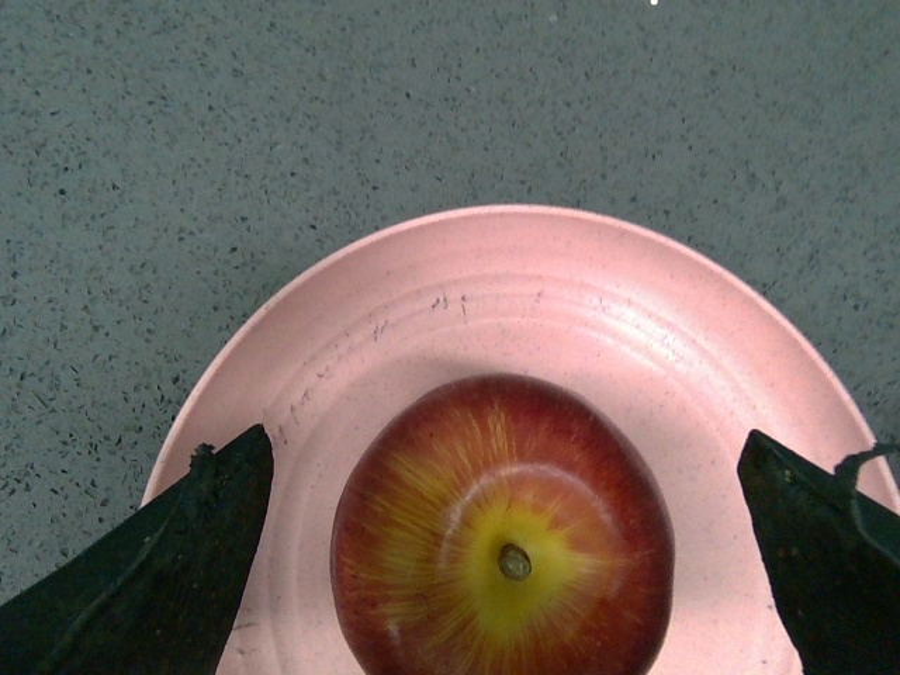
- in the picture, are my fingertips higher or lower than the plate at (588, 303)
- The fingertips are lower in the picture.
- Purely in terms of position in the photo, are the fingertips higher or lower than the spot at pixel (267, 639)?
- In the photo, the fingertips appear higher than the spot at pixel (267, 639).
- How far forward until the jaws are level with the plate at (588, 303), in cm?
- Estimated 10.0 cm.
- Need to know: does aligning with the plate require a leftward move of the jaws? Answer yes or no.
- no
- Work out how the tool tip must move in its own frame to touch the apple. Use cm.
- Move 0.0 cm to the left, 1.8 cm down and 0.4 cm back.
